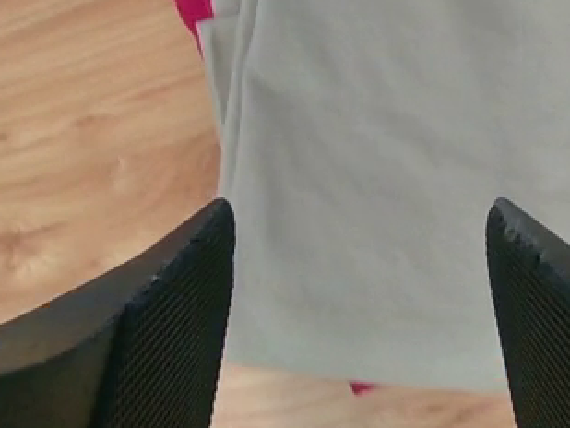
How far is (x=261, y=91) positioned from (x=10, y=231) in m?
0.159

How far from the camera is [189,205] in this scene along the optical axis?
335 mm

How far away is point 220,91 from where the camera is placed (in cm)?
28.4

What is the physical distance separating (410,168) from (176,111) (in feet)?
0.388

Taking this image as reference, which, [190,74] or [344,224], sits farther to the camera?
[190,74]

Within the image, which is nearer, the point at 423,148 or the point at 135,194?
the point at 423,148

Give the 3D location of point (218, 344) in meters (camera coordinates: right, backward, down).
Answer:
(-0.012, -0.137, 0.024)

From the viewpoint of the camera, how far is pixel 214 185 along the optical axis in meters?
0.331

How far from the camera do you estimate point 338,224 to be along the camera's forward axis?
11.04 inches

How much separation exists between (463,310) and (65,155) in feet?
0.650

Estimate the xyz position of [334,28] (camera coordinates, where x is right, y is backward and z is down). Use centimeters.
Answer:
(1.9, -26.7, -7.1)

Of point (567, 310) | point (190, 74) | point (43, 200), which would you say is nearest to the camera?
point (567, 310)

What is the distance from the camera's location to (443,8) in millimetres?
260

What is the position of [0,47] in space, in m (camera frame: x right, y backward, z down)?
(-0.136, -0.353, -0.081)

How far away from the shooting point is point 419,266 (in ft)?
0.913

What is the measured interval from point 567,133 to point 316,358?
12.9 cm

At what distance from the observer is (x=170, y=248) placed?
12.3 centimetres

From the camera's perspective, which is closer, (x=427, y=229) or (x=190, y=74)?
(x=427, y=229)

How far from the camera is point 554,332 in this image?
0.098 metres

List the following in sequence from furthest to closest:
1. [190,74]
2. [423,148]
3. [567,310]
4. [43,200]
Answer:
[43,200] → [190,74] → [423,148] → [567,310]

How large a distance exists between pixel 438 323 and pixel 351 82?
0.099 meters

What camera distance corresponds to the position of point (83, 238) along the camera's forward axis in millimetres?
351

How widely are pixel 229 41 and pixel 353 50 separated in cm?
5.0
